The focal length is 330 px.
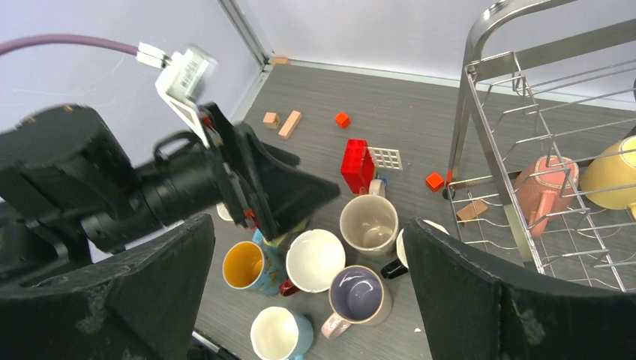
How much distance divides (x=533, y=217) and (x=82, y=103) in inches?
32.55

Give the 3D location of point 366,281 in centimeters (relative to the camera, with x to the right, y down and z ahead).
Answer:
(8.8, 16.3, 54.3)

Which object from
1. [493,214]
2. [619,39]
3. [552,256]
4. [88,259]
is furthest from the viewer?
[493,214]

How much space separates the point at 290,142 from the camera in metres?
0.81

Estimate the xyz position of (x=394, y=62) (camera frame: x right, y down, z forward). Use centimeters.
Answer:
(19.6, -29.5, 78.5)

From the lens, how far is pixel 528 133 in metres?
0.63

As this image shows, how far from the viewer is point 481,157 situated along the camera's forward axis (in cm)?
64.1

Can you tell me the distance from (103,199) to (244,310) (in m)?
0.51

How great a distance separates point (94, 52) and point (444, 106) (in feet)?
2.37

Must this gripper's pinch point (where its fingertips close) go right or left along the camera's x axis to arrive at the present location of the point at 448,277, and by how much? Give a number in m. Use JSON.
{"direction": "right", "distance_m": 0.045}

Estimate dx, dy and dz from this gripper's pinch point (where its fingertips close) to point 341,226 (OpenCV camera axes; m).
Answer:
(0.048, 0.051, 0.377)

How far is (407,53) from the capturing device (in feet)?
2.44

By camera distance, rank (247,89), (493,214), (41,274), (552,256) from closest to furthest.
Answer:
(41,274)
(552,256)
(493,214)
(247,89)

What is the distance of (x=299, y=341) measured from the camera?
20.07 inches

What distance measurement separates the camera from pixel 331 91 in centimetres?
84.1

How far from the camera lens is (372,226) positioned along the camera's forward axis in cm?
61.6

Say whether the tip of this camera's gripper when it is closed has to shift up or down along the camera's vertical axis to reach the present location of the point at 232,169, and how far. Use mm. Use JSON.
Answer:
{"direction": "up", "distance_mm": 30}

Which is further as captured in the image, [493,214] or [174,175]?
[493,214]

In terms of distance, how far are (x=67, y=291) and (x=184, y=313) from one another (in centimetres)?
5.8

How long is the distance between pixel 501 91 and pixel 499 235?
0.32 m

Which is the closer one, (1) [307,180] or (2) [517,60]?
(1) [307,180]

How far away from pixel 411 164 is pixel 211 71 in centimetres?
52.4

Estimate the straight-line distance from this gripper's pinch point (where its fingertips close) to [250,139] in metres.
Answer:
0.11

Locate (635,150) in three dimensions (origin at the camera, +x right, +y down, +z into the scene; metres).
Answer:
(0.412, -0.043, 0.412)

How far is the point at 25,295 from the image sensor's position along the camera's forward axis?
5.4 centimetres

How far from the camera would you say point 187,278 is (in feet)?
0.39
